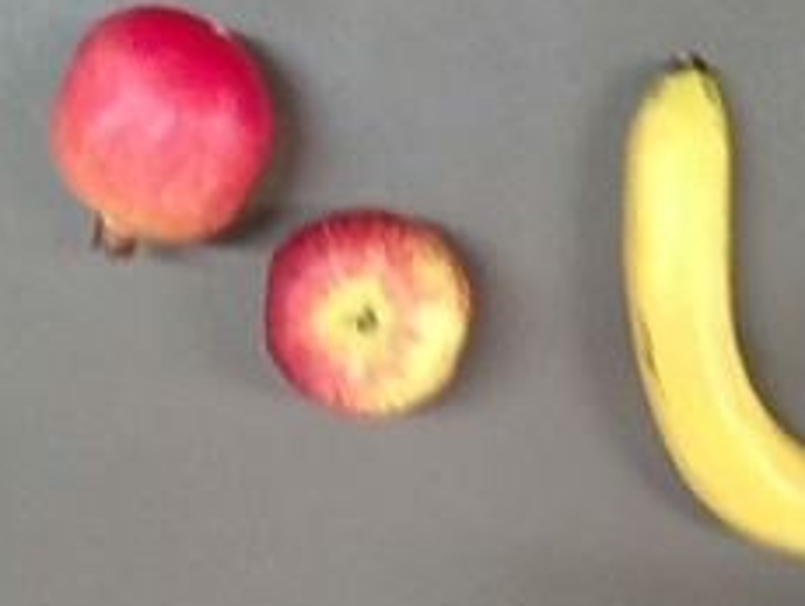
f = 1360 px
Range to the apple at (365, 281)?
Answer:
46.1 centimeters
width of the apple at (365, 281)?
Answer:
7.0 centimeters
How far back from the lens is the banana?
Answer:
48.8 centimeters
